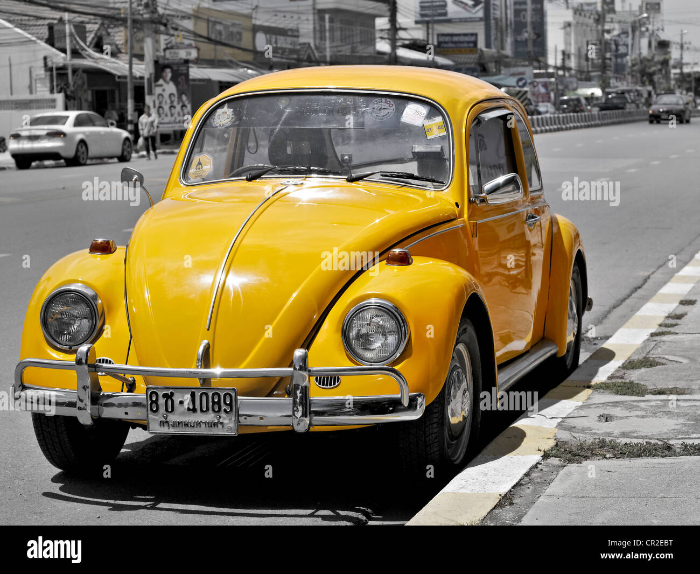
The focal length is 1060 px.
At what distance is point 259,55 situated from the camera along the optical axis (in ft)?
201

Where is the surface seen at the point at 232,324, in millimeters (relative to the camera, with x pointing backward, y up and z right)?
(-4129, -145, -455)

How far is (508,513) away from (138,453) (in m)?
2.05

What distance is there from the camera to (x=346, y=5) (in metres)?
73.2

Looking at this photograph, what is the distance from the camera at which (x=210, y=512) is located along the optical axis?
4266 millimetres

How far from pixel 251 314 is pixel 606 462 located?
5.31ft

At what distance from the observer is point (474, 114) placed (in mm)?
5492

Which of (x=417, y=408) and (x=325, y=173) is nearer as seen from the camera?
(x=417, y=408)

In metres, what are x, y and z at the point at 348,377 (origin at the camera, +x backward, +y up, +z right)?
(-4.02, -0.34, -0.01)

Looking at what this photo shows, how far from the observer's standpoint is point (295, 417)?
397 centimetres

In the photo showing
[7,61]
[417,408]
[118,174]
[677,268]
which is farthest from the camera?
[7,61]

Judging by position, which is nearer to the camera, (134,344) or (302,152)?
(134,344)

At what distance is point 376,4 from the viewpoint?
77.2 m

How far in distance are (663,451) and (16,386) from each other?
9.06ft

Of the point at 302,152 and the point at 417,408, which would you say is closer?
the point at 417,408

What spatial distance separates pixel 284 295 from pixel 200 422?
0.59 meters

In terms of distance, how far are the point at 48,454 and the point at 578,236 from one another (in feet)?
11.8

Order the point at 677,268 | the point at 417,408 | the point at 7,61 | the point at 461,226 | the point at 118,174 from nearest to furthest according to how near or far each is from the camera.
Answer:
the point at 417,408 → the point at 461,226 → the point at 677,268 → the point at 118,174 → the point at 7,61

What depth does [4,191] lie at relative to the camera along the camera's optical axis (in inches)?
778

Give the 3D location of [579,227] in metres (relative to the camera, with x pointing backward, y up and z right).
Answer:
(-14.82, 0.83, 3.19)

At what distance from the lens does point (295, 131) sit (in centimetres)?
538

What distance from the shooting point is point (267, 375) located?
4008 mm

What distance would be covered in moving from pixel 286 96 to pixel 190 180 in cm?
66
